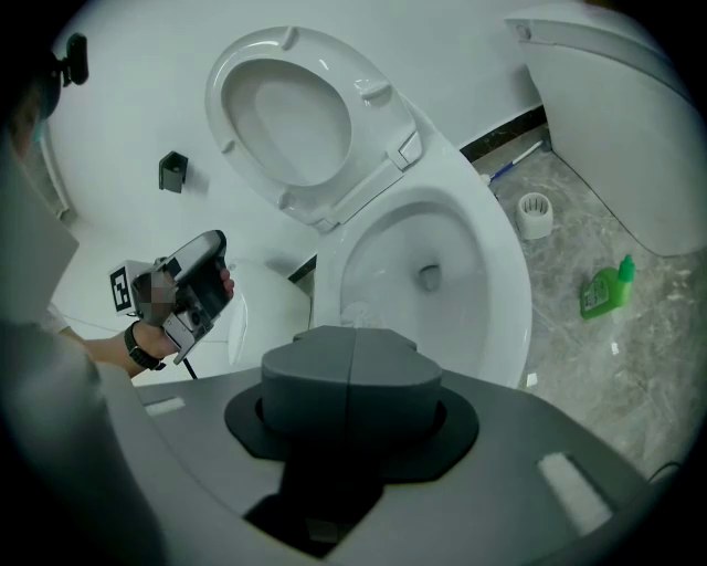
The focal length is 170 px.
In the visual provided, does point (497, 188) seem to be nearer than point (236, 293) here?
Yes

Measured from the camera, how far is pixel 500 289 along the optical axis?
0.127 meters

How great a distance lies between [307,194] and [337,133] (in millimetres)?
146

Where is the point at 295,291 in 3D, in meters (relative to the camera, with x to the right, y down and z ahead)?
(-0.386, 0.088, 1.066)

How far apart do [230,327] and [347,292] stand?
0.907m

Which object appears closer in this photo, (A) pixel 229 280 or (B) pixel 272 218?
(A) pixel 229 280

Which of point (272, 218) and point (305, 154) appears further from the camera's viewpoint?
point (272, 218)

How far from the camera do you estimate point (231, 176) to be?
0.619m

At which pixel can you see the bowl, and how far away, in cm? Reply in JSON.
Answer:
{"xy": [502, 286], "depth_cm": 12.6}

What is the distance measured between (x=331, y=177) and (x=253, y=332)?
2.752 ft

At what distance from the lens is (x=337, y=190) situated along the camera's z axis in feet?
1.119

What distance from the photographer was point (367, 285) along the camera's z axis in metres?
0.418

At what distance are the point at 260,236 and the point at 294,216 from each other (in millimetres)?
780

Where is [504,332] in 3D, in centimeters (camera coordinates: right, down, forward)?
(13.3, 4.8, 11.4)

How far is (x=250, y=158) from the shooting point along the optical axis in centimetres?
27.9

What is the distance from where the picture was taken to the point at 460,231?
293 mm

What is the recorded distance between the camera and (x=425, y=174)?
0.245 metres

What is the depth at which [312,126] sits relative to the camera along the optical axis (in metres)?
0.273
